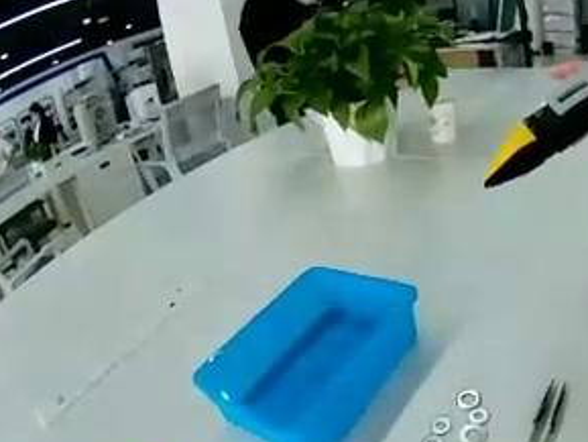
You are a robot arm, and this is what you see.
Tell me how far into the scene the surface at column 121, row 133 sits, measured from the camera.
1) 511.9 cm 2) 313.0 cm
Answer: 2) 313.0 cm
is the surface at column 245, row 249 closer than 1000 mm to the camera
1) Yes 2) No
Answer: 1) Yes
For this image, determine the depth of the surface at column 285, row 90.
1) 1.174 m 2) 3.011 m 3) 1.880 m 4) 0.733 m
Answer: 4) 0.733 m
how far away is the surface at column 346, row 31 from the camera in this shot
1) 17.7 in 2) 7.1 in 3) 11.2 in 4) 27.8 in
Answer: 4) 27.8 in
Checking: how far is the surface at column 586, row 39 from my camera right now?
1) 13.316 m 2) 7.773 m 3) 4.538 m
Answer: 3) 4.538 m
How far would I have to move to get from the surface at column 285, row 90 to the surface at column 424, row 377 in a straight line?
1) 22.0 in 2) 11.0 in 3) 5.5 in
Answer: 1) 22.0 in
